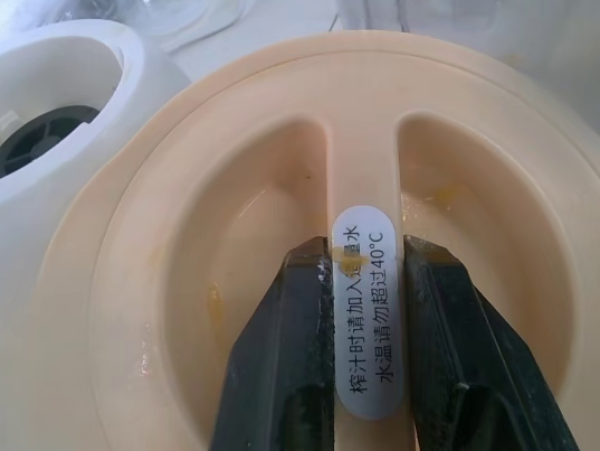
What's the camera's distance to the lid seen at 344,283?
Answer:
8.3 cm
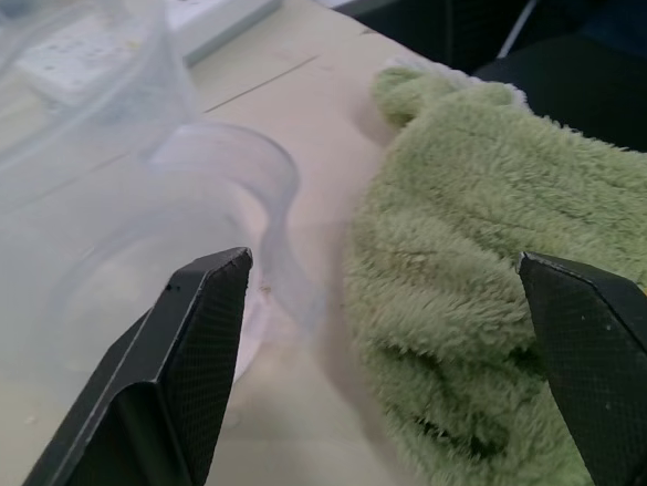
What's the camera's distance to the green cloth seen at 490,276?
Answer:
10.1 cm
